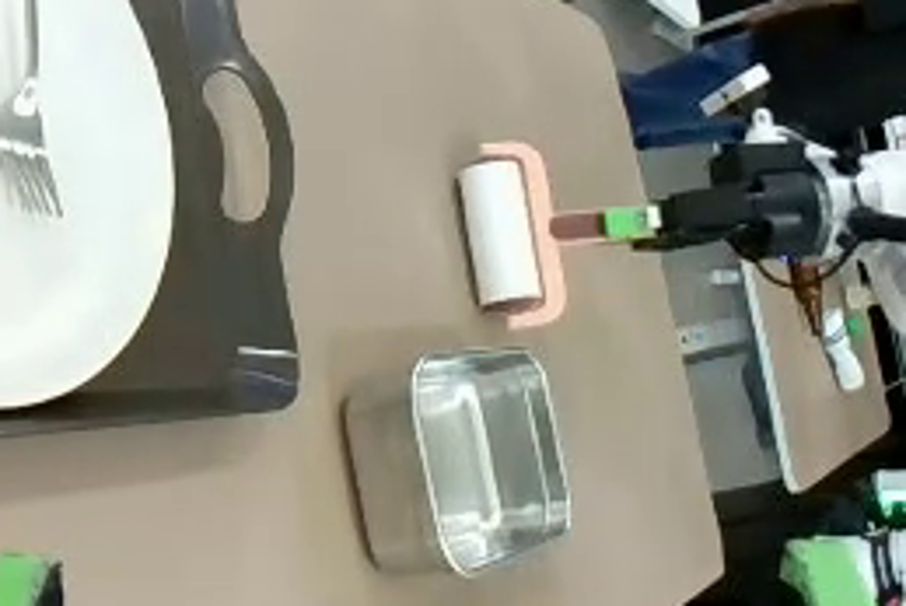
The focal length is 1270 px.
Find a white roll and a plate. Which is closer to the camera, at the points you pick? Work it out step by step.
White roll: at (498, 222), depth ≈ 88.8 cm
Plate: at (33, 310), depth ≈ 50.5 cm
Depths: 50.5 < 88.8
Closer: plate
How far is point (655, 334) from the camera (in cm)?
122.9
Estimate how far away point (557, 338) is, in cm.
101.1
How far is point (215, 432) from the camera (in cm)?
61.4
